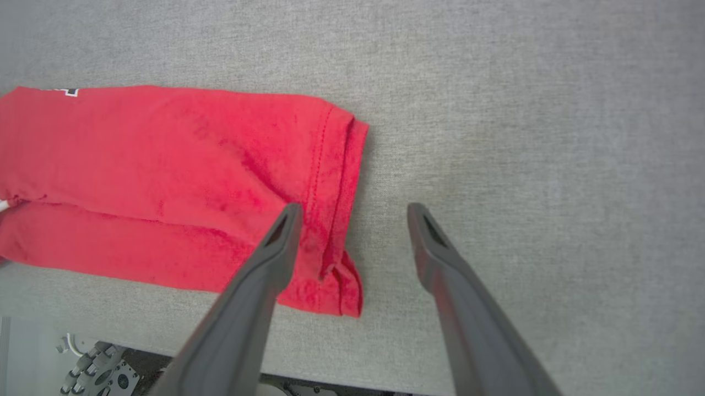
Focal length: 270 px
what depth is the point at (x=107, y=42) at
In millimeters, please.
The point at (x=107, y=42) sits about 211 millimeters away.

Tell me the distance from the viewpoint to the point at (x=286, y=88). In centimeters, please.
I'd estimate 17.4 centimeters.

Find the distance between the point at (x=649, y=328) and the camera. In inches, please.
It's 5.4 inches away.

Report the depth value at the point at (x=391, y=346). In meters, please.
Its depth is about 0.165 meters.

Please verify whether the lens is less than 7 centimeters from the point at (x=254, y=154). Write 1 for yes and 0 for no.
0

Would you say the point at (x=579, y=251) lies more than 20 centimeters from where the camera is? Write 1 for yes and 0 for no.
0

